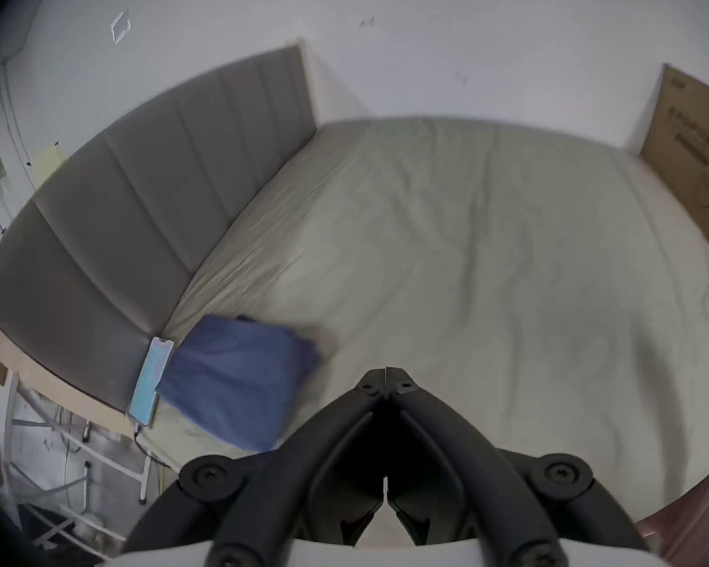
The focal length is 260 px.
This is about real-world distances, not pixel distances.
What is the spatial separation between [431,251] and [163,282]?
19.76 inches

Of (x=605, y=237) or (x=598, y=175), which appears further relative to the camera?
(x=598, y=175)

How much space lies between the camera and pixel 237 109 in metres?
0.498

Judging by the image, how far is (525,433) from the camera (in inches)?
8.88

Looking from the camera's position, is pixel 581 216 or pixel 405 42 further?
pixel 405 42

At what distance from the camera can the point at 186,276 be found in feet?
1.528

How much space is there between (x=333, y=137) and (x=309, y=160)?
185mm

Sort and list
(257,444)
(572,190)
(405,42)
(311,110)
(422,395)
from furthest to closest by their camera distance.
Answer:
(311,110), (405,42), (572,190), (257,444), (422,395)

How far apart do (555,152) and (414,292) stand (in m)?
0.747

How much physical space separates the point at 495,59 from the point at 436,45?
0.709ft

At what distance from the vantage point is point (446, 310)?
347 millimetres

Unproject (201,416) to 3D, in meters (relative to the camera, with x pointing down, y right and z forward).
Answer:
(0.171, -0.199, 0.266)

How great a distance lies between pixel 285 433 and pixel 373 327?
18.4 centimetres

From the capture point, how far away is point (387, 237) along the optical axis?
0.453m

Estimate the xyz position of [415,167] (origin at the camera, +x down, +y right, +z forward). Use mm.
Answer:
(-295, 150, 592)

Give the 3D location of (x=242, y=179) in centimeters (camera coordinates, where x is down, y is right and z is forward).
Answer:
(-25.8, -29.2, 58.6)

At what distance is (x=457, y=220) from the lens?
1.481ft

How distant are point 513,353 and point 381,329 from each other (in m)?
0.185

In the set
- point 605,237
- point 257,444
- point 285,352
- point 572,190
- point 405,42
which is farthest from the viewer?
point 405,42

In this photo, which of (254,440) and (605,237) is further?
(605,237)

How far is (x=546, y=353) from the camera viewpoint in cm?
27.5

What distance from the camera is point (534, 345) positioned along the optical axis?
0.286m

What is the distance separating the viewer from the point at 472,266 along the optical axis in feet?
1.256
